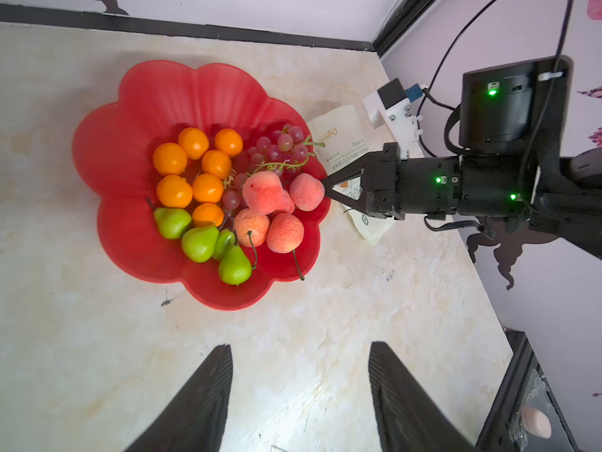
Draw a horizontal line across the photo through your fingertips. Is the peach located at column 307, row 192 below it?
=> no
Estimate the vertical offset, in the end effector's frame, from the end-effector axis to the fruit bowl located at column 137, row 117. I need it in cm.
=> up by 5.7 cm
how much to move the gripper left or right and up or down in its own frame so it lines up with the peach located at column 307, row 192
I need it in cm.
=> right by 1.4 cm / down by 2.2 cm
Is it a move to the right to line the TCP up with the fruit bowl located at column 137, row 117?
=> no
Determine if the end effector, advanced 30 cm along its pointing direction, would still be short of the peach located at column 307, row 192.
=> no
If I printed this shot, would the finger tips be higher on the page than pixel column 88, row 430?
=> yes
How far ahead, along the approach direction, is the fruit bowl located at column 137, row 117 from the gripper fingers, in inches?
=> 7.9 in
